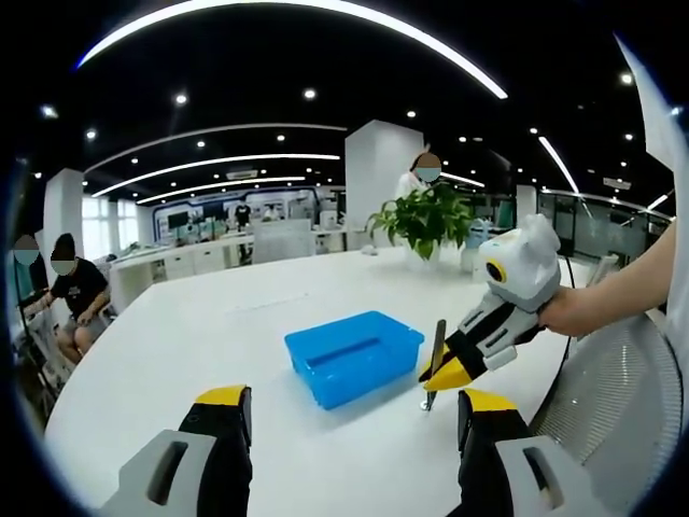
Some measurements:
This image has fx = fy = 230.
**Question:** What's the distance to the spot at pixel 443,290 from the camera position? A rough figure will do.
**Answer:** 64 cm

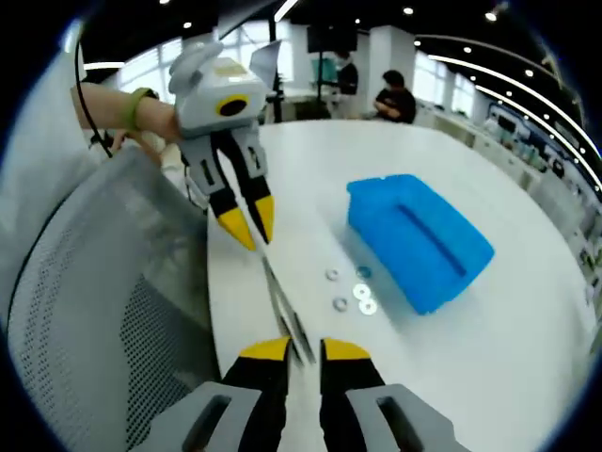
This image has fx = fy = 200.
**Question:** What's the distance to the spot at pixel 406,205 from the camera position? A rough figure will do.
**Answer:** 26 cm

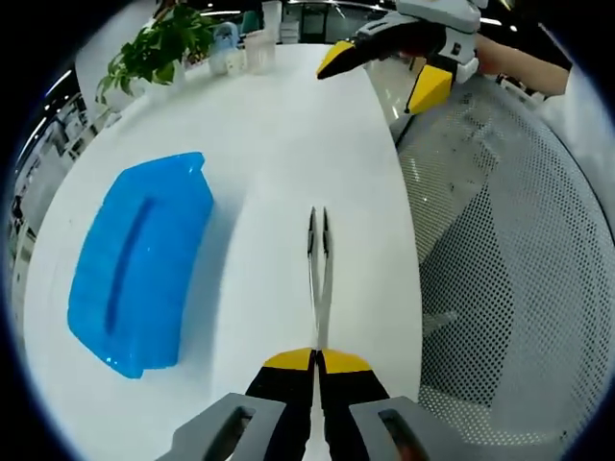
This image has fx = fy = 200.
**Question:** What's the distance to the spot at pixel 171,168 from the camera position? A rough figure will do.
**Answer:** 14 cm

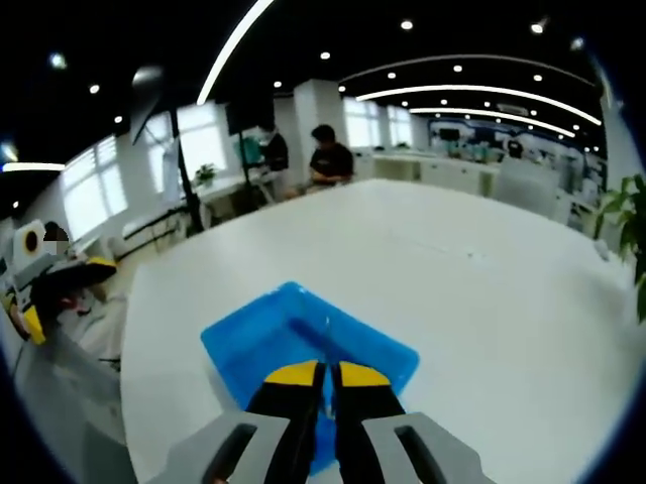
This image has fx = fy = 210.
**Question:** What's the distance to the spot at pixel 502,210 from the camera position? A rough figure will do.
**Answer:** 55 cm

